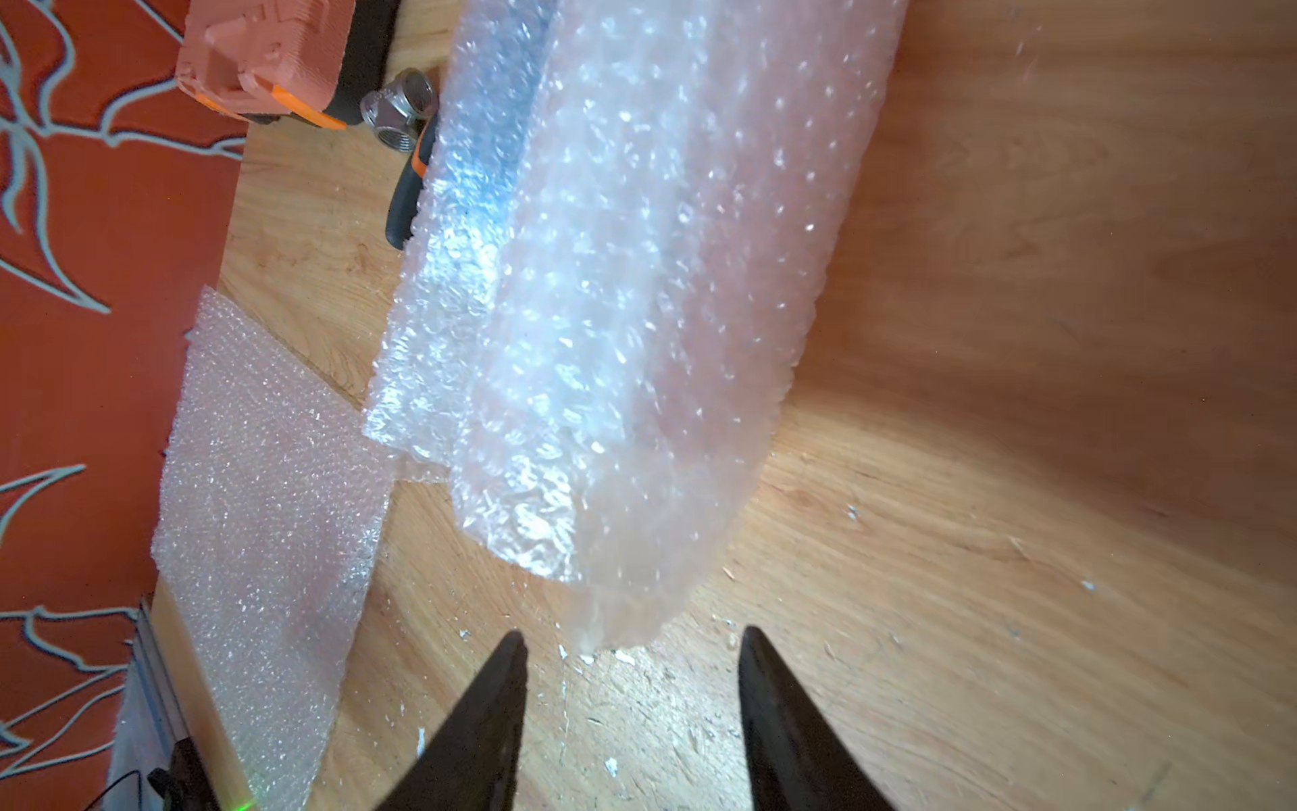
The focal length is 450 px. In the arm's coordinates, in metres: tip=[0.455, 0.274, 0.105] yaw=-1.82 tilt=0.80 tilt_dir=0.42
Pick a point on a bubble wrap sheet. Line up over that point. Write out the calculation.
Bubble wrap sheet: pixel (443, 302)
Going straight down, the gripper lands at: (761, 572)
Offset right in the picture ≈ -0.102 m
Offset up in the picture ≈ 0.094 m
Picture right, in the arm's axes = (cos(yaw), sin(yaw)) = (cos(-1.82), sin(-1.82)) = (-0.247, -0.969)
Picture up, in the arm's axes = (-sin(yaw), cos(yaw)) = (0.969, -0.247)
Move = offset right × picture right + offset up × picture up = -0.102 × (-0.247, -0.969) + 0.094 × (0.969, -0.247) = (0.116, 0.076) m
Target = tip + move = (0.455, 0.274) + (0.116, 0.076) = (0.571, 0.350) m
Length of the move = √(0.116² + 0.076²) = 0.139 m
Lined up before the move (within 0.02 m)? 0.139 ≥ 0.02, so no
